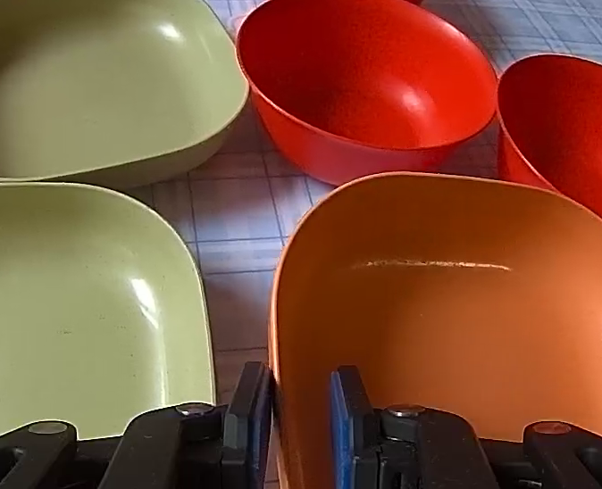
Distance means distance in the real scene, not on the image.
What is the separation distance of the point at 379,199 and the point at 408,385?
5.7cm

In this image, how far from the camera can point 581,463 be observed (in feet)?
0.28

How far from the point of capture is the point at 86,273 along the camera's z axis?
24.2cm

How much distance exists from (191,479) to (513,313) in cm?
15.0

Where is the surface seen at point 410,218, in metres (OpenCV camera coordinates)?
(0.035, -0.008, 0.211)

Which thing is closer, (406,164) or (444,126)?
(406,164)

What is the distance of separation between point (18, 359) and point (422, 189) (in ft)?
0.50

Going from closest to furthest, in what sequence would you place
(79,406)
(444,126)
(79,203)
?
(79,406)
(79,203)
(444,126)

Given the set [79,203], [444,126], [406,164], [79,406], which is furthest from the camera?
[444,126]

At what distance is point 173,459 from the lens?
0.09 metres

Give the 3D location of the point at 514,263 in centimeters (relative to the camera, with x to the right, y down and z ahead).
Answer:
(7.4, 0.7, 22.5)

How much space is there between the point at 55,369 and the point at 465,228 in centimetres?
14.9

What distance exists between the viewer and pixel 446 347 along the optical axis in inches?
8.15

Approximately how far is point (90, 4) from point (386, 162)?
194 mm

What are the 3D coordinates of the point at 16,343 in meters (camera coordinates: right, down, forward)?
(-0.102, 0.036, 0.225)

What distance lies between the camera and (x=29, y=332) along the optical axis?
8.96 inches

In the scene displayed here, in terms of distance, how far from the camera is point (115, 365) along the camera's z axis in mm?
225

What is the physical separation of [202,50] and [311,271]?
0.18 meters

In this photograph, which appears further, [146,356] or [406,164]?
[406,164]

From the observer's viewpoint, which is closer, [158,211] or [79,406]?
[79,406]

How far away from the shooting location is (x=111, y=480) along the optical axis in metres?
0.08

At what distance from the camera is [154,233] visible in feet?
0.78

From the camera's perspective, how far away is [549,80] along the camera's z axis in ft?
1.03
